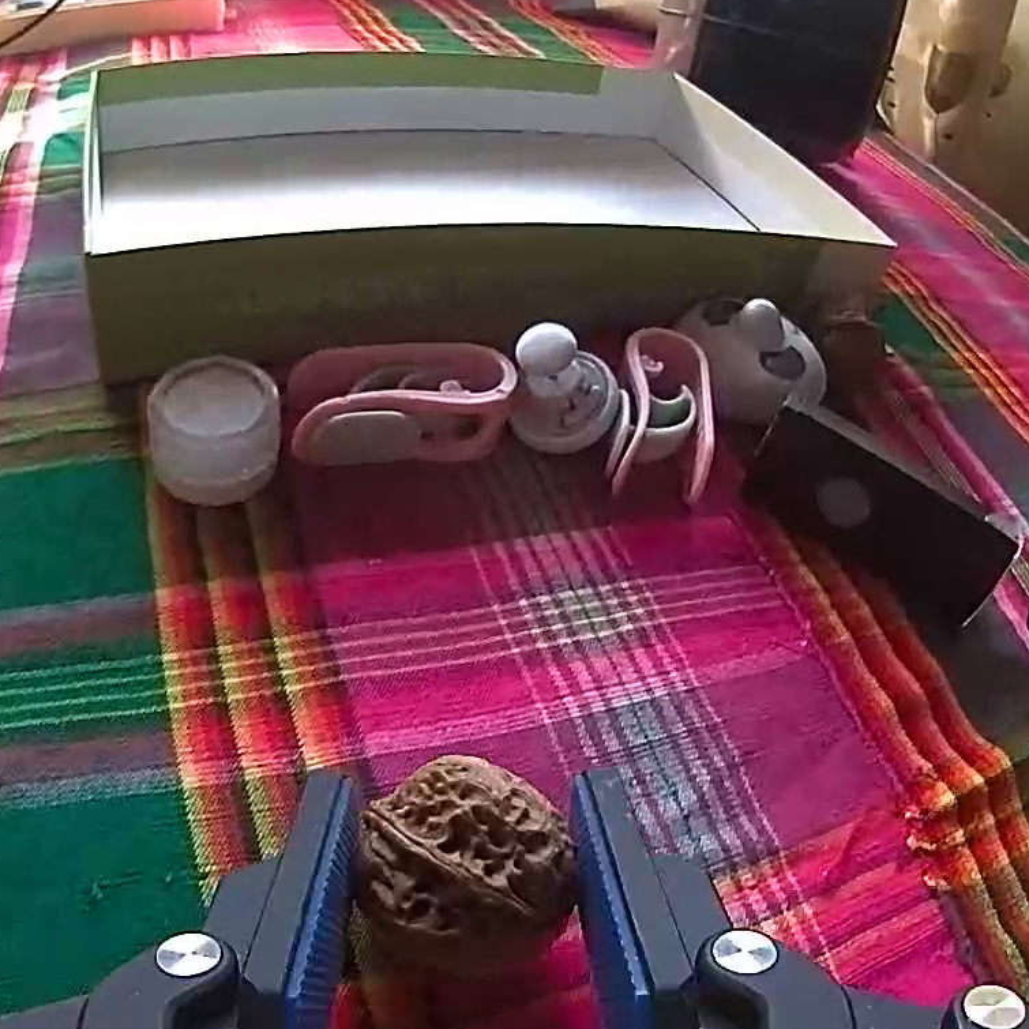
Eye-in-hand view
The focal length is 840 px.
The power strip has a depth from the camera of fourteen inches.
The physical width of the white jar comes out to one inch.
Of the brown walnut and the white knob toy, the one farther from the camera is the white knob toy.
